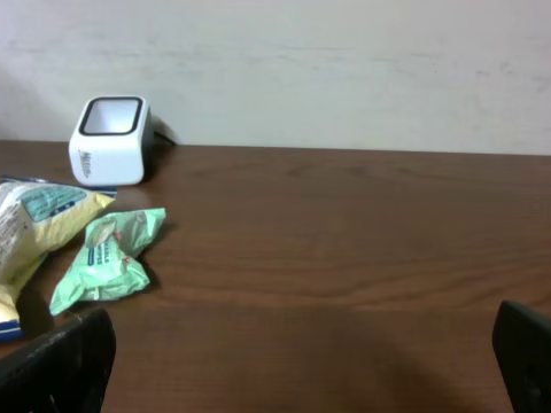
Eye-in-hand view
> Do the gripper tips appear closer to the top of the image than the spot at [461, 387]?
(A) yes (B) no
(A) yes
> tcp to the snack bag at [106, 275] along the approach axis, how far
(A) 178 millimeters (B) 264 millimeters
(A) 178 millimeters
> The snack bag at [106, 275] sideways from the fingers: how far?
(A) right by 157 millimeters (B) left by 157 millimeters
(B) left by 157 millimeters
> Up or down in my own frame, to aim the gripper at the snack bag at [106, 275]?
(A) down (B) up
(A) down
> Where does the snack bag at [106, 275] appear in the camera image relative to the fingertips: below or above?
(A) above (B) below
(A) above
